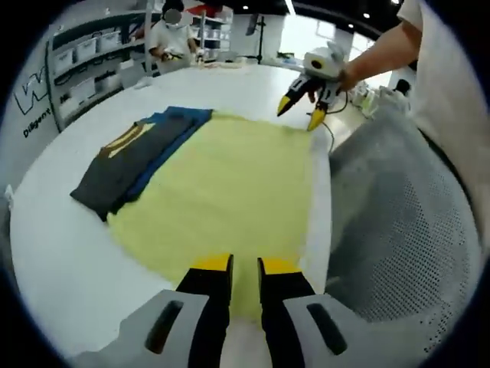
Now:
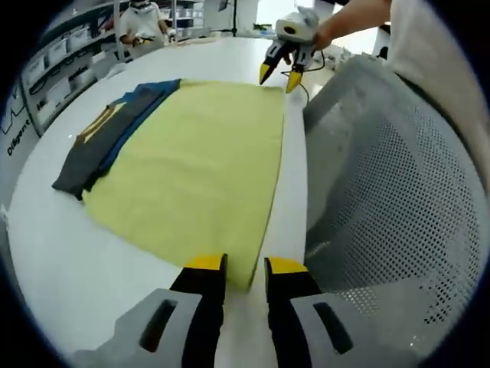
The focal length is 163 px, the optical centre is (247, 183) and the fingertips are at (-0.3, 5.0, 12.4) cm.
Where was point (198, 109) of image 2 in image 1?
[231, 147]
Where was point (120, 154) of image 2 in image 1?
[151, 182]
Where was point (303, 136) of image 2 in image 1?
[329, 184]
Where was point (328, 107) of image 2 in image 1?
[353, 156]
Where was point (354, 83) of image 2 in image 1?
[381, 136]
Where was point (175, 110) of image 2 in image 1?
[208, 145]
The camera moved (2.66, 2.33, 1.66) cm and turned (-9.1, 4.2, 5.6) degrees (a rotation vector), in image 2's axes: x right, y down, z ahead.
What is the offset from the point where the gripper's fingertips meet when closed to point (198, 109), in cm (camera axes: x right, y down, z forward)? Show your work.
Same point in image 1: (231, 147)
Lens distortion: too large to triangulate
Depth by eye ≈ 25.1 cm
Right of the camera ≈ -8.5 cm
Down from the camera ≈ -12.8 cm
From the fingertips = (right, down, depth) − fingertips = (-8.5, -12.8, 25.1) − (-0.3, 5.0, 12.4) = (-8.2, -17.8, 12.7) cm
If I closed now, would that point be between the fingertips? no
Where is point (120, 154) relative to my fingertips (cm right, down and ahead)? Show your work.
Same point in image 1: (151, 182)
Lens distortion: too large to triangulate
Depth by eye ≈ 18.4 cm
Right of the camera ≈ -18.9 cm
Down from the camera ≈ -4.3 cm
From the fingertips = (right, down, depth) − fingertips = (-18.9, -4.3, 18.4) − (-0.3, 5.0, 12.4) = (-18.6, -9.3, 6.0) cm
If I closed now, would that point be between the fingertips? no
